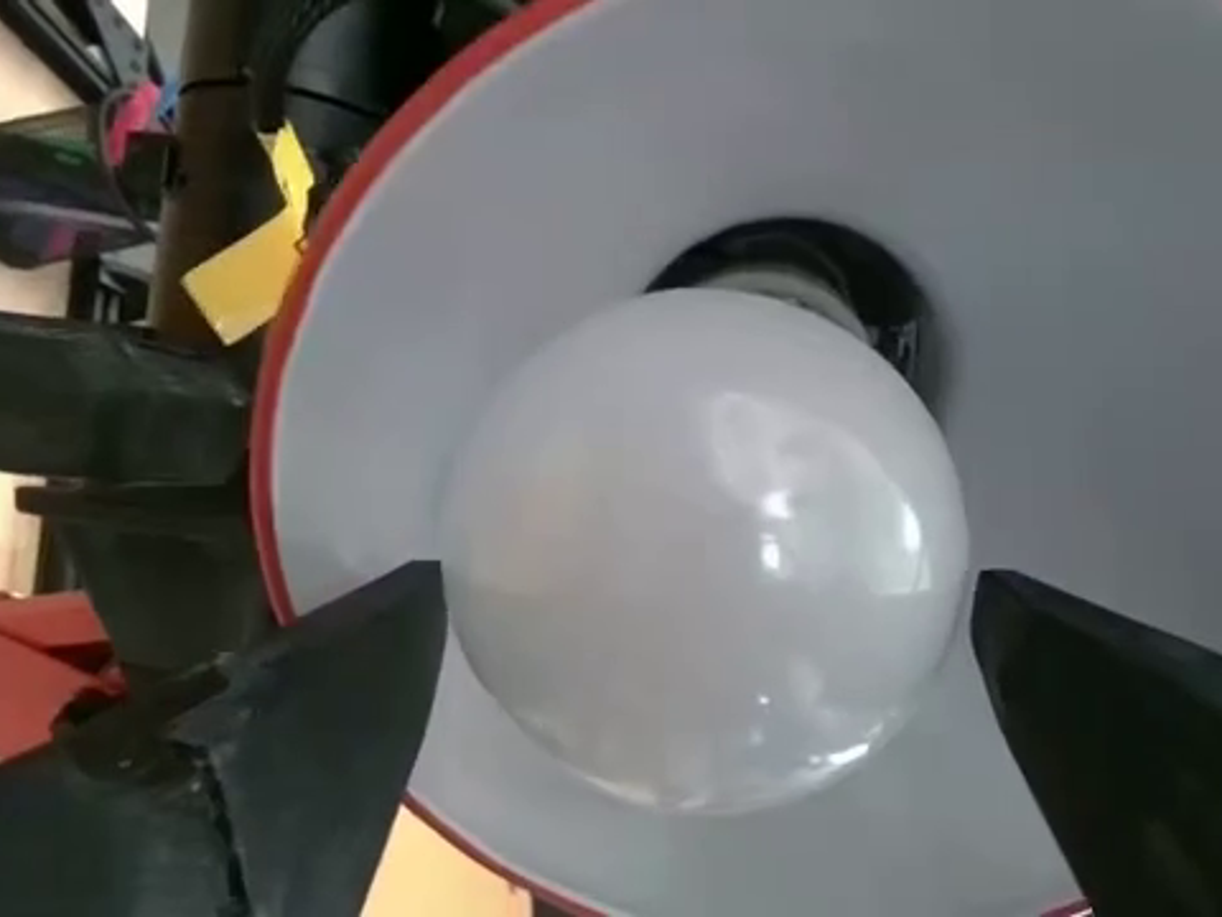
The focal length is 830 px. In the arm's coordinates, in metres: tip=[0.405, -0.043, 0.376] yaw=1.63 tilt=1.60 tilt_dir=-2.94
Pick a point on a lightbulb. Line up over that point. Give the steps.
Lightbulb: at (706, 533)
Spot straight below the gripper: (712, 602)
Gap right in the picture ≈ -0.014 m
Gap up in the picture ≈ -0.015 m (measured parallel to the ground, though from here the point appears above the landing spot)
Picture right, in the arm's axes = (cos(yaw), sin(yaw)) = (cos(1.63), sin(1.63)) = (-0.059, 0.998)
Picture up, in the arm's axes = (-sin(yaw), cos(yaw)) = (-0.998, -0.059)
Move = gap right × picture right + gap up × picture up = -0.014 × (-0.059, 0.998) + (-0.015) × (-0.998, -0.059) = (0.016, -0.013) m
Goal = tip + move = (0.405, -0.043) + (0.016, -0.013) = (0.421, -0.056) m
Distance to move = √(0.016² + (-0.013)²) = 0.021 m
Already lined up (within 0.02 m)? 0.021 ≥ 0.02, so no
